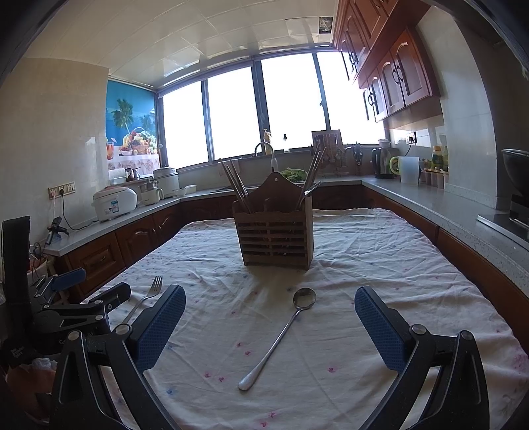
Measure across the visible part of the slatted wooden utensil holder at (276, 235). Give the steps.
Actual size ~ 19.0 cm
Edge pixels: (271, 174), (274, 265)
Size in the image = sqrt((274 - 271)**2 + (265 - 174)**2) = 91 px
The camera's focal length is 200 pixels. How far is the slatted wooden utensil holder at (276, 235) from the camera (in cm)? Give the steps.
Distance = focal length * actual size / size in the image = 200 * 19.0 / 91 = 41.8 cm
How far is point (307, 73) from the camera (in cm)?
170.8
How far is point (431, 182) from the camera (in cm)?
82.6
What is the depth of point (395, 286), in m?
0.27
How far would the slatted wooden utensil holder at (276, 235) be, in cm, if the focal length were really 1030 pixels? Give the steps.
Distance = focal length * actual size / size in the image = 1030 * 19.0 / 91 = 215.1 cm
